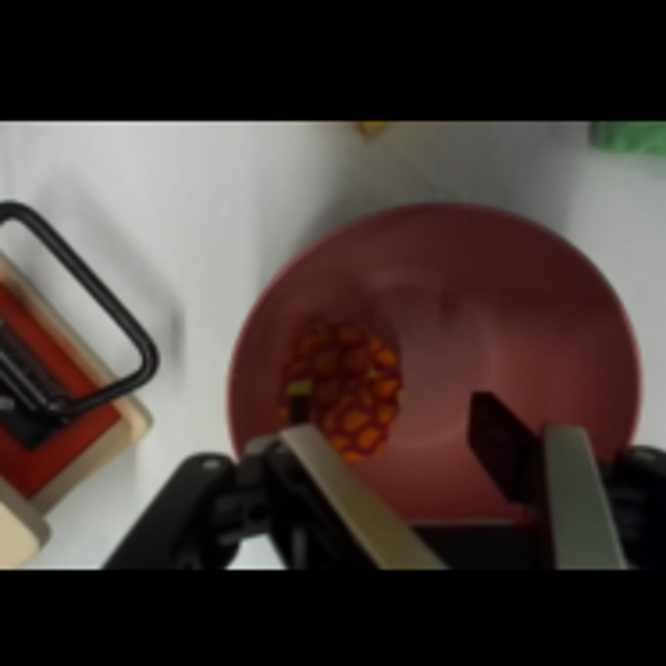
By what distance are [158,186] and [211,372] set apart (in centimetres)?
10.5

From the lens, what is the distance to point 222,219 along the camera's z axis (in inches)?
9.02

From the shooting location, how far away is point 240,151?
0.222 meters

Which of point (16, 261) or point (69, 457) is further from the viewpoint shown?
point (16, 261)

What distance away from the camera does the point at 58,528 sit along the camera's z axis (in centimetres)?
27.3

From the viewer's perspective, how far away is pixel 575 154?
0.220 metres

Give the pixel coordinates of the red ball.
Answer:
[347,386]

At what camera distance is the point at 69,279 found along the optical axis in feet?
0.778

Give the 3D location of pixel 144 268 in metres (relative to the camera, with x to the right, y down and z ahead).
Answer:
(-0.105, -0.036, 0.236)

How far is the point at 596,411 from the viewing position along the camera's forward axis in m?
0.200

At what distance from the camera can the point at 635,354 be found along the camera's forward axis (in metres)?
0.178

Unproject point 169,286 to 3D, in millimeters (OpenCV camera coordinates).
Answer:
(-92, -26, 237)

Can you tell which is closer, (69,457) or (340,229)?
(340,229)

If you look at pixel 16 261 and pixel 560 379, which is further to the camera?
pixel 16 261

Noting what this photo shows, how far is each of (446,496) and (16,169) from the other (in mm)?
292

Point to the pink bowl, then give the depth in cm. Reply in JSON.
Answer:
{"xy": [532, 286], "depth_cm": 19.9}

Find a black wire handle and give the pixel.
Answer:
(80, 272)

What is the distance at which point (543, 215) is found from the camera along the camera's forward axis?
8.90 inches

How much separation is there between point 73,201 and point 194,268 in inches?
2.91

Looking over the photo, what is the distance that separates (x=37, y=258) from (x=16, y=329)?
0.146 feet
